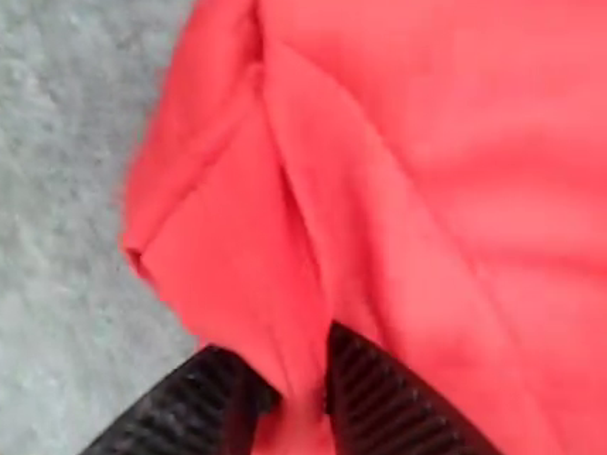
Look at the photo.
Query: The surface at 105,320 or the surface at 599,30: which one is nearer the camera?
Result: The surface at 599,30
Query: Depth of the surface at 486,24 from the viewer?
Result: ~10.9 cm
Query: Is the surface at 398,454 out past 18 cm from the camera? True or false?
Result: False
